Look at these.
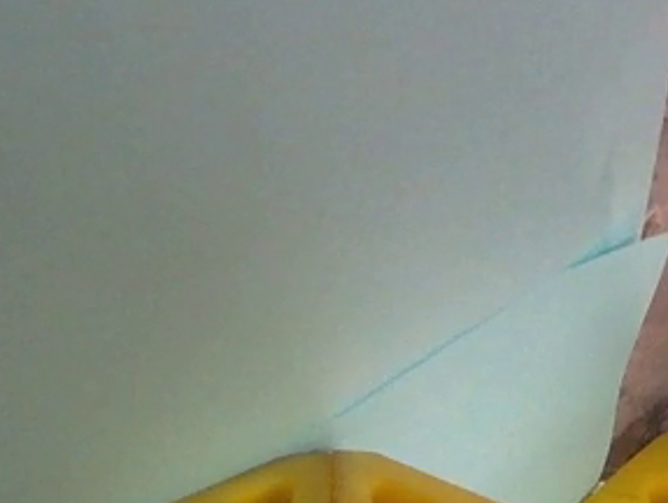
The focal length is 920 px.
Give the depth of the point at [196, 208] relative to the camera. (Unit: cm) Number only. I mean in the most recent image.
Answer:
6.9
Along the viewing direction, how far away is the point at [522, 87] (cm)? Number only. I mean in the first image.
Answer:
9.8
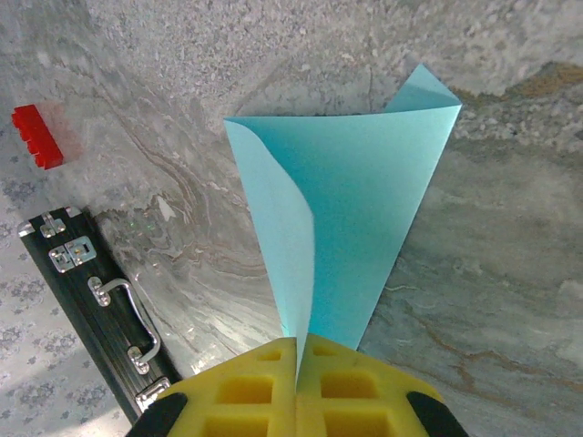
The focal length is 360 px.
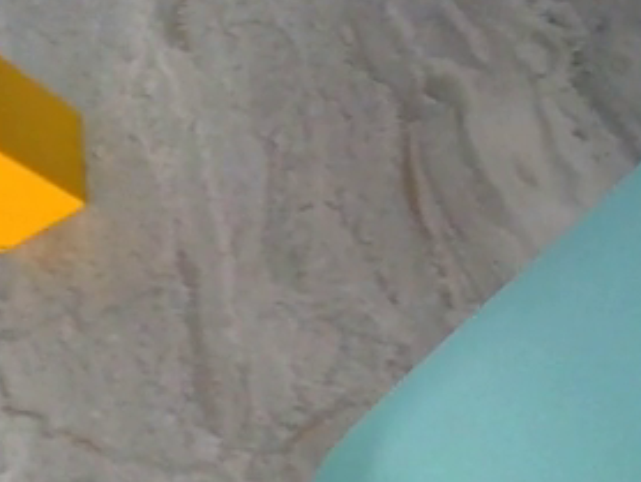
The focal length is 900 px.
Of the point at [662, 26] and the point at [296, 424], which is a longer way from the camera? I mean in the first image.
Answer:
point at [662, 26]
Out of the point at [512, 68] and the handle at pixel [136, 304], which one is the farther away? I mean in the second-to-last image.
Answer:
handle at pixel [136, 304]
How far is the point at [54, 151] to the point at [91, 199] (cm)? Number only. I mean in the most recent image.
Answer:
1.5
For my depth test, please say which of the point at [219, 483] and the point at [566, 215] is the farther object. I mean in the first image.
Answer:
point at [566, 215]
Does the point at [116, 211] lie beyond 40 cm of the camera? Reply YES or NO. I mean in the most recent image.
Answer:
NO
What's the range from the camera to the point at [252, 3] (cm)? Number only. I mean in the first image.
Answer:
6.6
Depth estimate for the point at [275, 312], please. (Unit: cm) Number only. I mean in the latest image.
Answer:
19.1
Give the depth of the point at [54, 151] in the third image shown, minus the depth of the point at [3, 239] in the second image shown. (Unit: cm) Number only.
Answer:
-39.8
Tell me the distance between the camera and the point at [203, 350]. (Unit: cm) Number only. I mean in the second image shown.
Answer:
31.6
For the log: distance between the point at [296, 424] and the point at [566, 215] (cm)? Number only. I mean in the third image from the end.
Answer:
4.8
